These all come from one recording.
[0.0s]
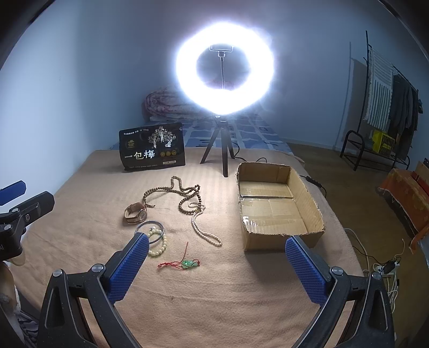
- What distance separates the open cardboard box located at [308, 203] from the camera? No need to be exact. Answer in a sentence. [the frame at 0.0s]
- It's 14 in away.
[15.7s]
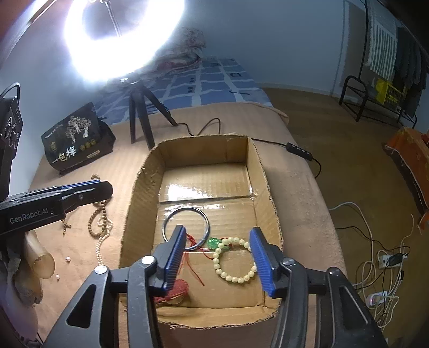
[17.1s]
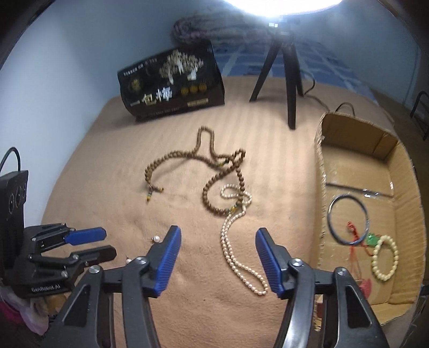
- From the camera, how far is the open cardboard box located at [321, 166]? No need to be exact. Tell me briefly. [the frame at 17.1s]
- Approximately 6 in.
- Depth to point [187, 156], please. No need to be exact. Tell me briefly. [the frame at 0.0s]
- Somewhere near 26 in.
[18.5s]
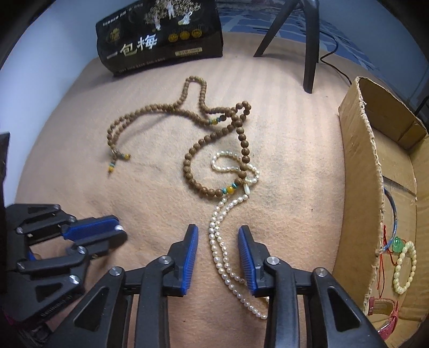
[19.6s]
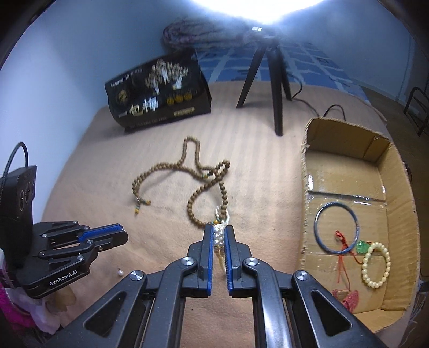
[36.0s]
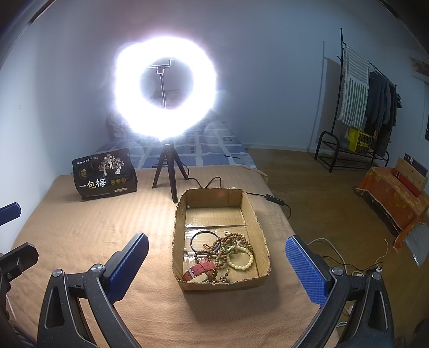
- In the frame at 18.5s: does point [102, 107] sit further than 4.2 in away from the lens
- yes
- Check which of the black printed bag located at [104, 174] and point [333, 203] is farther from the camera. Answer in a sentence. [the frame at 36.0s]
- It would be point [333, 203].
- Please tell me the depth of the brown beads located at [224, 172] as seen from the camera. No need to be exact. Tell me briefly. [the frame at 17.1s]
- About 9 in from the camera.
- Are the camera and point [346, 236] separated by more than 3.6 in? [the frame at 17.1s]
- yes
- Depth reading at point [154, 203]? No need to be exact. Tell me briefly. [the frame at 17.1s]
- 10 in from the camera.
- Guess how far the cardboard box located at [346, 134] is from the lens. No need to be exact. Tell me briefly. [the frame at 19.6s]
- Maybe 7 in.
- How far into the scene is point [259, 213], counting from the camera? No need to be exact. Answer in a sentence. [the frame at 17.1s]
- I'd say 8 in.
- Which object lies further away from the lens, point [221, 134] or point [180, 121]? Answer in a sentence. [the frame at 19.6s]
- That's point [180, 121].
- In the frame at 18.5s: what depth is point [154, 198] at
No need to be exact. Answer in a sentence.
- It's about 6 in away.
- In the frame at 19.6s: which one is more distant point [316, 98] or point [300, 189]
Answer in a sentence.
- Point [316, 98] is more distant.
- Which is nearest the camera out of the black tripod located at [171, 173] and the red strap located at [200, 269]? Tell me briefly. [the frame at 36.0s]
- The red strap, it seems.
